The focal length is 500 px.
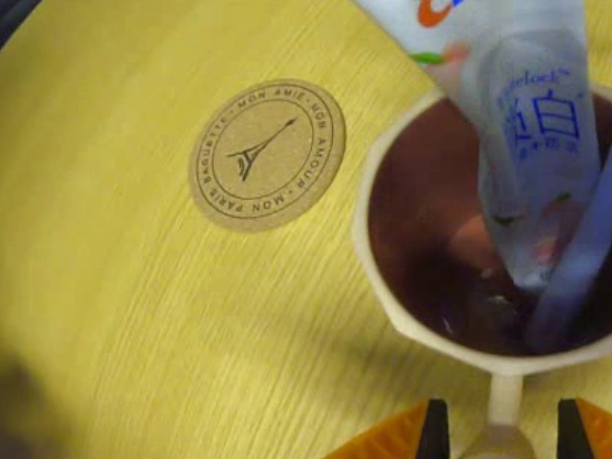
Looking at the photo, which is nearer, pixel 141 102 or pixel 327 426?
pixel 327 426

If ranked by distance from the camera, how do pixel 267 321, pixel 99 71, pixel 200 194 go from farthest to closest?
pixel 99 71 → pixel 200 194 → pixel 267 321

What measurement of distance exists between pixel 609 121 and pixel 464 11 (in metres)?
0.055

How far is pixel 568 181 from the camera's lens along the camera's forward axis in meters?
0.104

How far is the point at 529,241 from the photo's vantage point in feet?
0.401

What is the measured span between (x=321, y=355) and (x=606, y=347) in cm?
14.5

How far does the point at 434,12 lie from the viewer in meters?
0.074

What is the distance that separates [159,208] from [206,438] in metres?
0.141

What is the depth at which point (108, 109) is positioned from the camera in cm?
33.3

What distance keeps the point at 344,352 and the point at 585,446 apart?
0.388 ft

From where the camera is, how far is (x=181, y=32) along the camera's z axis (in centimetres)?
33.1

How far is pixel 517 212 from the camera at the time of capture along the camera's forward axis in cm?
11.4

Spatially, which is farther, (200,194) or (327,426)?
(200,194)

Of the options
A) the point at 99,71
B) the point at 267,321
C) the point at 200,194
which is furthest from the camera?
the point at 99,71

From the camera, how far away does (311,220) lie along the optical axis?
23.1cm

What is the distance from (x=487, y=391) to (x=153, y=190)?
21.7 centimetres

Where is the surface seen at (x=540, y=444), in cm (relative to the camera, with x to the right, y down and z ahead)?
(8.2, 9.9, 15.8)

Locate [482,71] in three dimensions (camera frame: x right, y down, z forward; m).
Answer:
(0.032, -0.034, 0.083)

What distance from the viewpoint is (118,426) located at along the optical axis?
0.821ft

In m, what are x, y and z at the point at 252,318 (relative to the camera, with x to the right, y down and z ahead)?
(-0.028, 0.047, 0.230)

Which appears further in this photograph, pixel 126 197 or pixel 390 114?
pixel 126 197

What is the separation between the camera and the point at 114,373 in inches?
10.23
